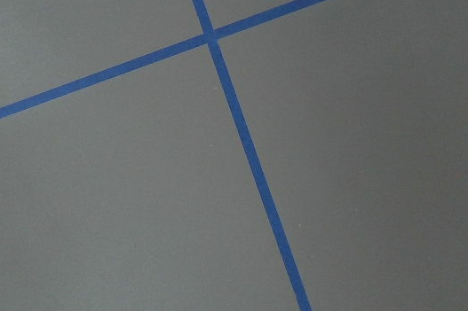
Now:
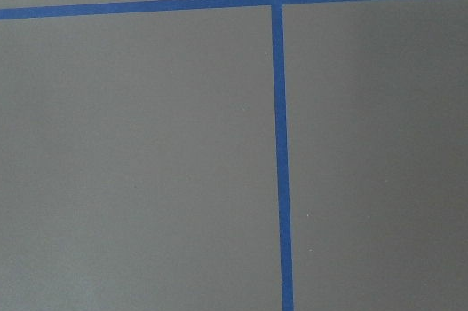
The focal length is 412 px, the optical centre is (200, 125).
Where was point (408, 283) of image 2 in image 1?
[412, 260]
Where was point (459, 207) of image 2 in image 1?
[438, 176]
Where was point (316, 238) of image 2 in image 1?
[314, 243]
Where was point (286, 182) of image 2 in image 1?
[270, 200]
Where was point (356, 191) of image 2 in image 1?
[337, 189]
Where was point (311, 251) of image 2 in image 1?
[313, 256]
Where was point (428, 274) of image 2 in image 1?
[429, 247]
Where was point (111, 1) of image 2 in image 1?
[64, 82]
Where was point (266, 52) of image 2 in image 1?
[216, 87]
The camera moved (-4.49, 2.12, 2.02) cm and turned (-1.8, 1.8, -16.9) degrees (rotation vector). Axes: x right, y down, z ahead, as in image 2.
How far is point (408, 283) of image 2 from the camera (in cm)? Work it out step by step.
Match in image 1: (412, 260)
Lens distortion: small
With the camera's turn undone = (412, 260) rotated by (1.8, -1.8, 16.9) degrees = (349, 297)
Parallax in x = 349 − 408 = -59 px
Pixels from centre = 349 − 200 = 149 px
Depth = (focal length × move right − pixels from centre × move ahead) / parallax = (412 × (-4.49) − 149 × 2.02) / (-59) = (-1849.88 − 300.98) / (-59) = -2150.86 / (-59) = 36.5 cm
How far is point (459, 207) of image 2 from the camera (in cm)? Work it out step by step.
Match in image 1: (438, 176)
Lens distortion: small
With the camera's turn undone = (438, 176) rotated by (1.8, -1.8, 16.9) degrees = (397, 226)
Parallax in x = 397 − 459 = -62 px
Pixels from centre = 397 − 200 = 197 px
Depth = (focal length × move right − pixels from centre × move ahead) / parallax = (412 × (-4.49) − 197 × 2.02) / (-62) = (-1849.88 − 397.94) / (-62) = -2247.82 / (-62) = 36.3 cm
